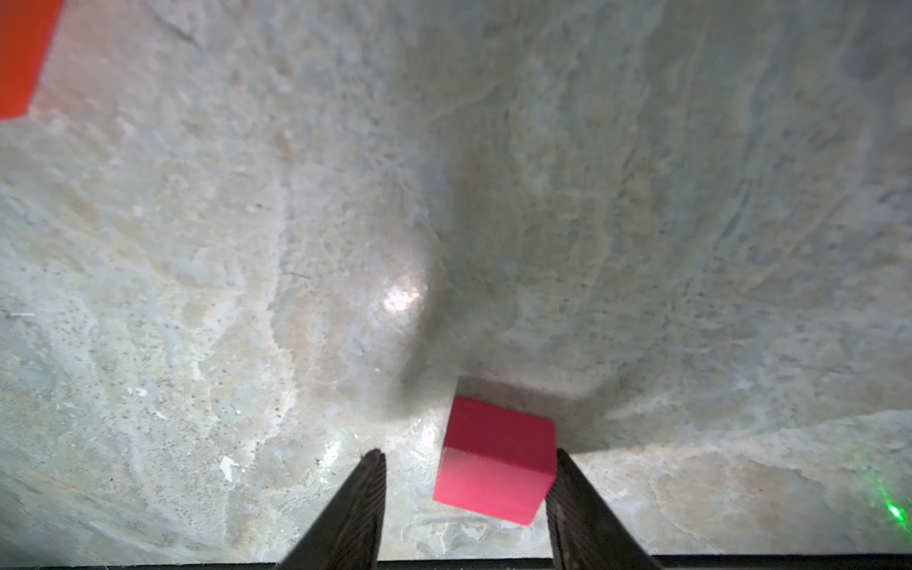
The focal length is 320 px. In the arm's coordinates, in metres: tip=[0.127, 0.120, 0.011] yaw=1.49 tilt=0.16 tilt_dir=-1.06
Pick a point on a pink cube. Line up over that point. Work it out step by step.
Pink cube: at (494, 465)
Where the gripper would land: (466, 465)
Offset right in the picture ≈ 0.008 m
Offset up in the picture ≈ 0.009 m
Picture right, in the arm's axes = (cos(yaw), sin(yaw)) = (cos(1.49), sin(1.49)) = (0.081, 0.997)
Picture up, in the arm's axes = (-sin(yaw), cos(yaw)) = (-0.997, 0.081)
Move = offset right × picture right + offset up × picture up = 0.008 × (0.081, 0.997) + 0.009 × (-0.997, 0.081) = (-0.008, 0.009) m
New position = tip + move = (0.127, 0.120) + (-0.008, 0.009) = (0.119, 0.129) m
Distance to move = √((-0.008)² + 0.009²) = 0.012 m
Lined up before the move (within 0.02 m)? 0.012 < 0.02, so yes
